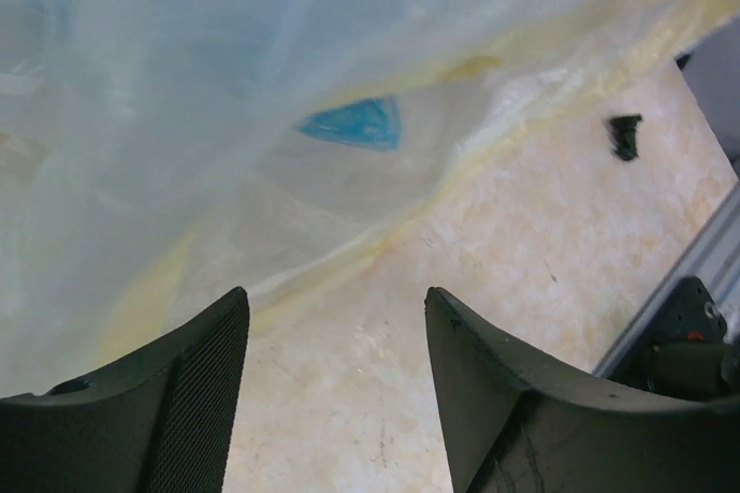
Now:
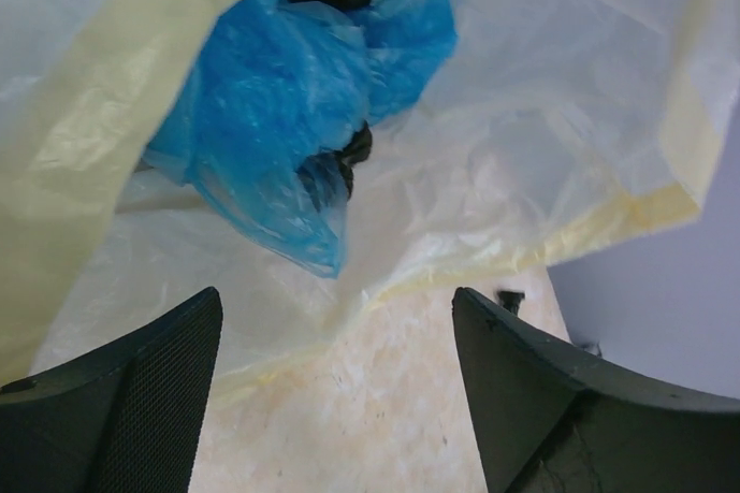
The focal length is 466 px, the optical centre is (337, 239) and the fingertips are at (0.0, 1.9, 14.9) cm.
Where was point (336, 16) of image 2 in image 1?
out of view
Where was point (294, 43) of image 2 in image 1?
out of view
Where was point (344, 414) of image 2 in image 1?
[439, 269]
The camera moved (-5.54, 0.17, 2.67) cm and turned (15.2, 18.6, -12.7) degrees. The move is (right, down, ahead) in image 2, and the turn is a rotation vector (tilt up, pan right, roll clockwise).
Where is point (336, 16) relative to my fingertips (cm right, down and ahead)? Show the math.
In image 1: out of view, so can't triangulate
Depth by eye ≈ 19.5 cm
Right of the camera = (x - centre x) · depth / focal length = (336 - 337) · 19.5 / 466 = 0.0 cm
Down from the camera = (y - centre y) · depth / focal length = (16 - 239) · 19.5 / 466 = -9.3 cm
Offset = (right, down, depth) - fingertips = (0.0, -9.3, 19.5) - (0.0, 1.9, 14.9) = (0.0, -11.2, 4.6) cm
Between the fingers? no
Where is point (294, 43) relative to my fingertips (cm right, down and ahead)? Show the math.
In image 1: out of view, so can't triangulate
Depth by eye ≈ 17.6 cm
Right of the camera = (x - centre x) · depth / focal length = (294 - 337) · 17.6 / 466 = -1.6 cm
Down from the camera = (y - centre y) · depth / focal length = (43 - 239) · 17.6 / 466 = -7.4 cm
Offset = (right, down, depth) - fingertips = (-1.6, -7.4, 17.6) - (0.0, 1.9, 14.9) = (-1.6, -9.3, 2.7) cm
Between the fingers? no
